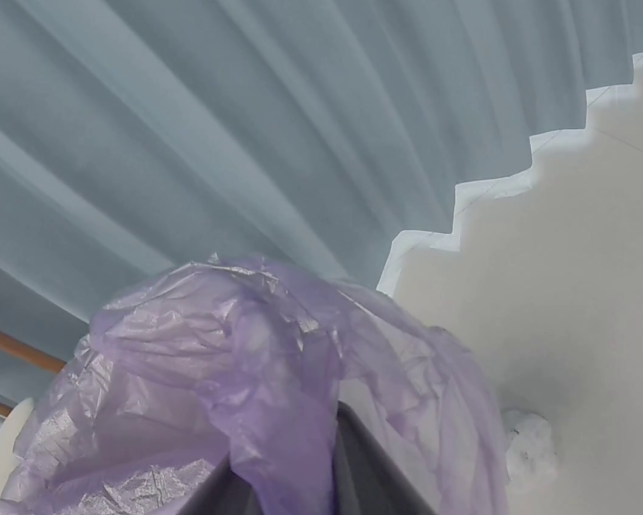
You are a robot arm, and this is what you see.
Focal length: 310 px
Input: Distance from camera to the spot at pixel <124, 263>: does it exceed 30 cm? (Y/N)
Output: Y
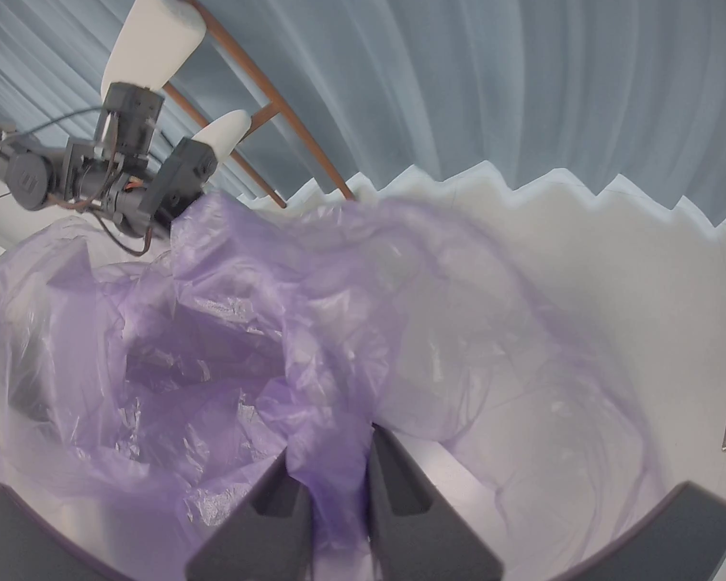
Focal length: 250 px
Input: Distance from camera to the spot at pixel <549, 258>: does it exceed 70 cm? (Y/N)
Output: N
